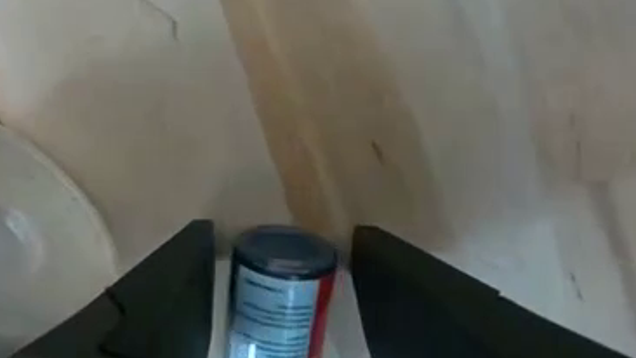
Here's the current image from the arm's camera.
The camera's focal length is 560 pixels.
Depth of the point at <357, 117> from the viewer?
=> 9.9 cm.
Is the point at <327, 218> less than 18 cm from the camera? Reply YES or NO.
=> YES.
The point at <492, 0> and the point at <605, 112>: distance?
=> 2.8 cm.
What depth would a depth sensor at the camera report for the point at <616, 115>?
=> 10.4 cm.
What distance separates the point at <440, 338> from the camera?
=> 7.6 cm.
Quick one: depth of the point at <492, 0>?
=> 9.5 cm.
